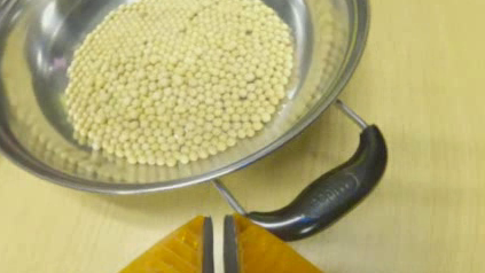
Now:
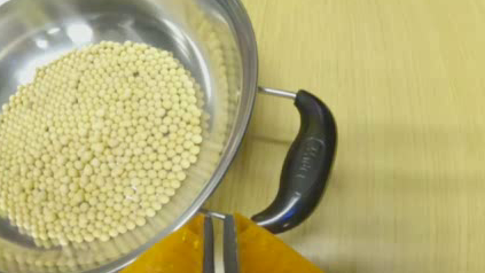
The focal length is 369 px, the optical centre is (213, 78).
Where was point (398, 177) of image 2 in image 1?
[468, 97]
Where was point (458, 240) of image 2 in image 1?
out of view
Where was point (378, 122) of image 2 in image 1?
[447, 55]
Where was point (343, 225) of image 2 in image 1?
[431, 133]
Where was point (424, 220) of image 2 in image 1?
out of view
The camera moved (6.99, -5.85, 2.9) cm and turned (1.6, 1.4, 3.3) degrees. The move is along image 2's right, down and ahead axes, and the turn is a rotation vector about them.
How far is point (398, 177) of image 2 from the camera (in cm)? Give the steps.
Same point in image 1: (468, 97)
Lens distortion: too large to triangulate
Depth by eye ≈ 20.5 cm
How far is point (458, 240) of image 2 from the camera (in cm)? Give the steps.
Same point in image 1: out of view, so can't triangulate
Depth by eye ≈ 16.8 cm
